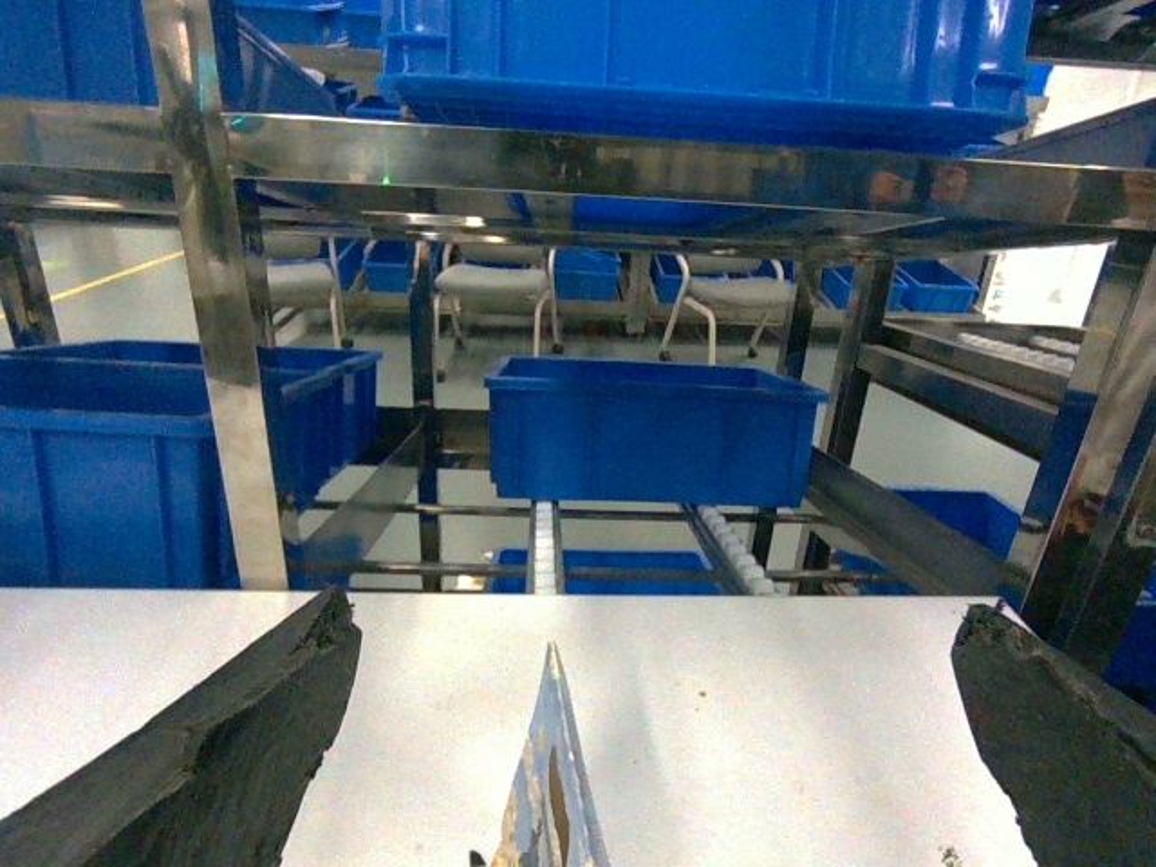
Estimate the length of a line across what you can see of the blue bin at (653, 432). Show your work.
True size: about 44.7 cm
Endpoints: (490, 427), (812, 437)
Size in the image = sqrt((812 - 490)^2 + (437 - 427)^2) = 322 px
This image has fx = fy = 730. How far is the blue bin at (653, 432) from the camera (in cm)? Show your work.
Distance = focal length * true size / size in the image = 730 * 44.7 / 322 = 101.3 cm
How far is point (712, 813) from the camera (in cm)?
41.2
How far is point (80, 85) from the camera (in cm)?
62.7
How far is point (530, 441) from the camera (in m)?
0.994
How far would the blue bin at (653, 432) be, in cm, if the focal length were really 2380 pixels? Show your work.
Distance = focal length * true size / size in the image = 2380 * 44.7 / 322 = 330.4 cm
